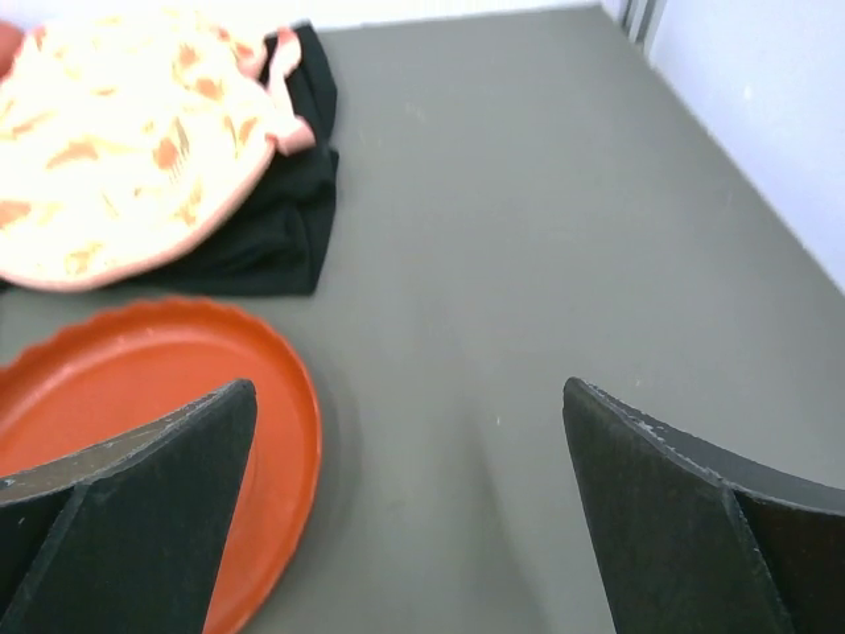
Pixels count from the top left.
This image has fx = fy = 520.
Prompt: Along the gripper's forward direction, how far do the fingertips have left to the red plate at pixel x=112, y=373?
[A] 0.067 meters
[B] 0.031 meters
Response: A

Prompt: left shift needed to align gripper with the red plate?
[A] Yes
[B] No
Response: A

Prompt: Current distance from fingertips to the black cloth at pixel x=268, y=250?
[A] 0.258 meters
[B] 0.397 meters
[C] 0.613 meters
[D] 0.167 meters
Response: D

